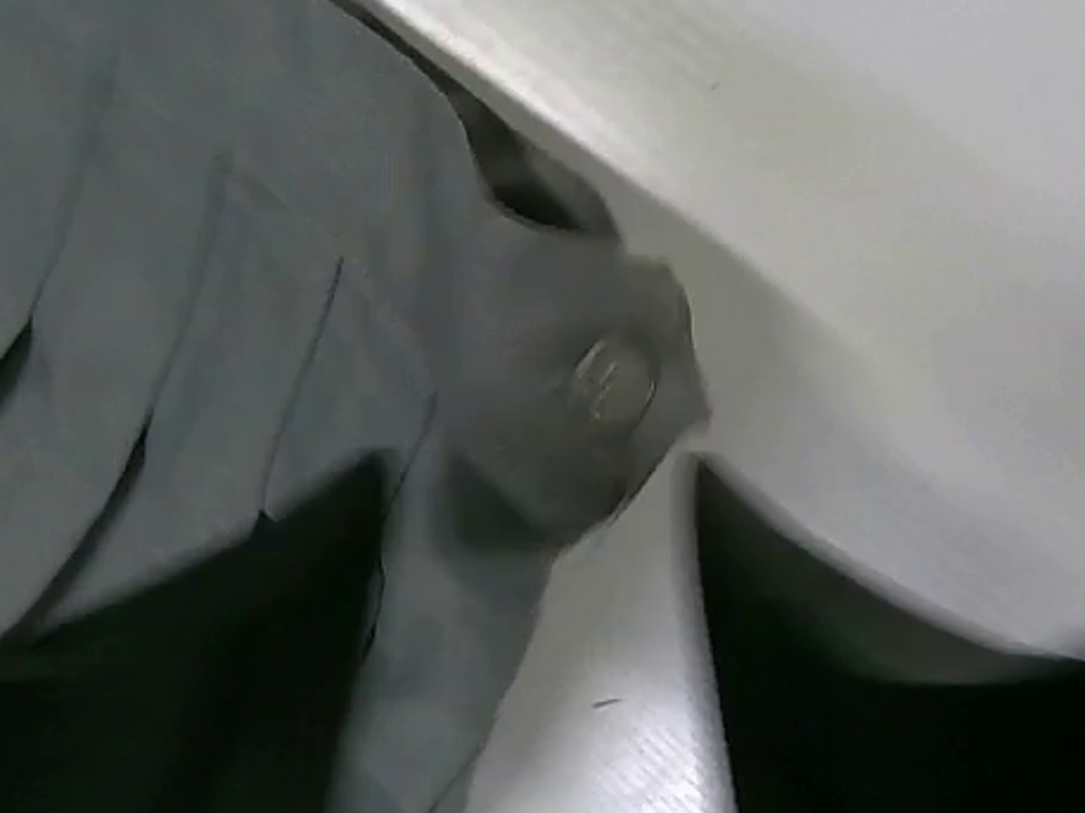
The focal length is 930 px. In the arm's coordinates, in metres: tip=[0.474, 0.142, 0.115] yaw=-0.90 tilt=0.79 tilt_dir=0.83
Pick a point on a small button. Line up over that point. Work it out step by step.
Small button: at (612, 380)
Where the gripper would land: (604, 400)
Error right in the picture ≈ 0.002 m
Error up in the picture ≈ 0.005 m
Picture right, in the arm's axes = (cos(yaw), sin(yaw)) = (cos(-0.90), sin(-0.90)) = (0.622, -0.783)
Picture up, in the arm's axes = (-sin(yaw), cos(yaw)) = (0.783, 0.622)
Move = error right · picture right + error up · picture up = 0.002 · (0.622, -0.783) + 0.005 · (0.783, 0.622) = (0.005, 0.002) m
New position = tip + move = (0.474, 0.142) + (0.005, 0.002) = (0.479, 0.144) m
Distance to move = √(0.005² + 0.002²) = 0.005 m
Lined up already (within 0.02 m)? 0.005 < 0.02, so yes
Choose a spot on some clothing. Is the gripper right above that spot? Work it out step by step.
Clothing: at (155, 250)
Where the gripper would land: (604, 400)
Error right in the picture ≈ -0.126 m
Error up in the picture ≈ 0.037 m
Picture right, in the arm's axes = (cos(yaw), sin(yaw)) = (cos(-0.90), sin(-0.90)) = (0.622, -0.783)
Picture up, in the arm's axes = (-sin(yaw), cos(yaw)) = (0.783, 0.622)
Move = error right · picture right + error up · picture up = -0.126 · (0.622, -0.783) + 0.037 · (0.783, 0.622) = (-0.049, 0.122) m
New position = tip + move = (0.474, 0.142) + (-0.049, 0.122) = (0.425, 0.264) m
Distance to move = √((-0.049)² + 0.122²) = 0.131 m
Lined up (within 0.02 m)? 0.131 ≥ 0.02, so no
